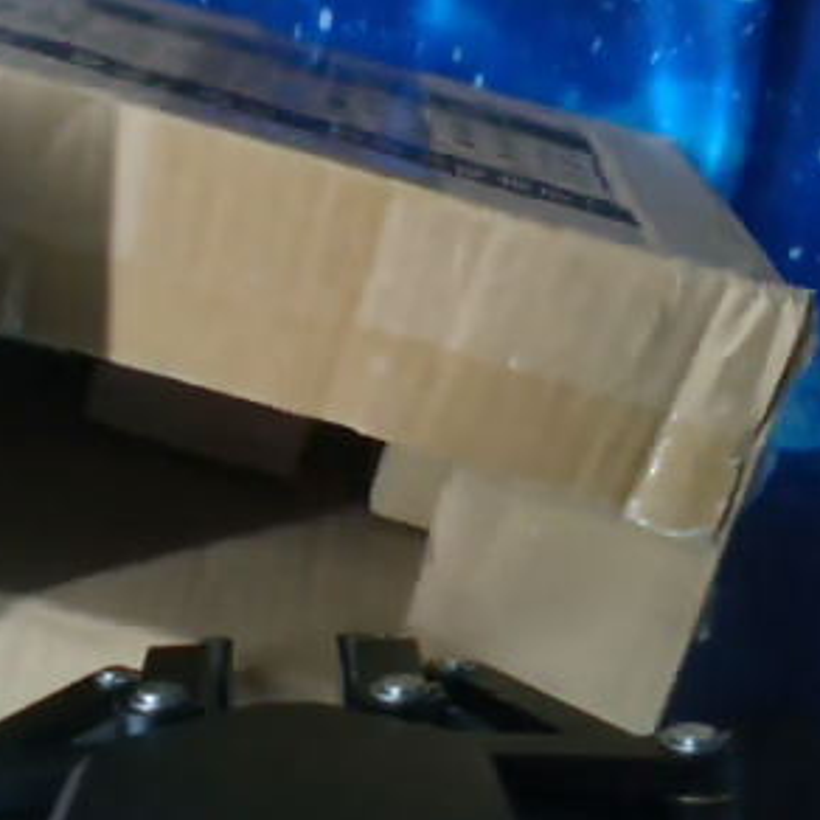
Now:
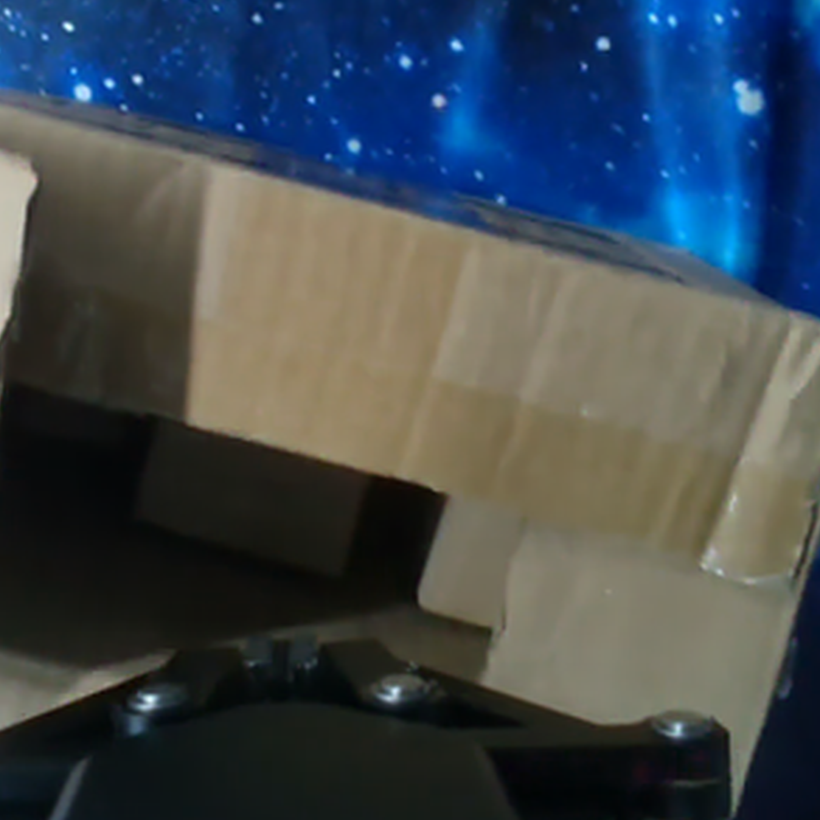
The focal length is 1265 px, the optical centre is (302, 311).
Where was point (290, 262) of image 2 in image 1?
[208, 206]
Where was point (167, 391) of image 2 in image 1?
[87, 329]
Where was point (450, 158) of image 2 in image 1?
[427, 35]
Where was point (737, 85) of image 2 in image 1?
out of view
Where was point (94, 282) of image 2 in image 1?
[6, 219]
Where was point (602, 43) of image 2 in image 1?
out of view
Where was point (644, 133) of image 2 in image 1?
[635, 11]
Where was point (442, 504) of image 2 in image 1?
hidden
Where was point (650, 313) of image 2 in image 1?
[582, 269]
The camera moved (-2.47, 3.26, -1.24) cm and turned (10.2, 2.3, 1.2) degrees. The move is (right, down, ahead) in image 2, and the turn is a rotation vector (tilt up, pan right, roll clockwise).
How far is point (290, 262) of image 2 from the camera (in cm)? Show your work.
In image 1: (208, 206)
Lens distortion: small
Corrected for the turn = (208, 206) rotated by (-10.2, -2.3, -1.2) degrees = (157, 434)
Disparity in y = 434 - 262 = 172 px
Pixels from centre = 434 - 311 = 123 px
Depth = (focal length × move down - pixels from centre × move ahead) / disparity = (1265 × 3.26 - 123 × (-1.24)) / 172 = (4123.9 - (-152.52)) / 172 = 4276.42 / 172 = 24.9 cm
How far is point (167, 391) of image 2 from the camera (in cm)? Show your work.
In image 1: (87, 329)
Lens distortion: small
Corrected for the turn = (87, 329) rotated by (-10.2, -2.3, -1.2) degrees = (32, 564)
Disparity in y = 564 - 391 = 173 px
Pixels from centre = 564 - 311 = 253 px
Depth = (focal length × move down - pixels from centre × move ahead) / disparity = (1265 × 3.26 - 253 × (-1.24)) / 173 = (4123.9 - (-313.72)) / 173 = 4437.62 / 173 = 25.7 cm
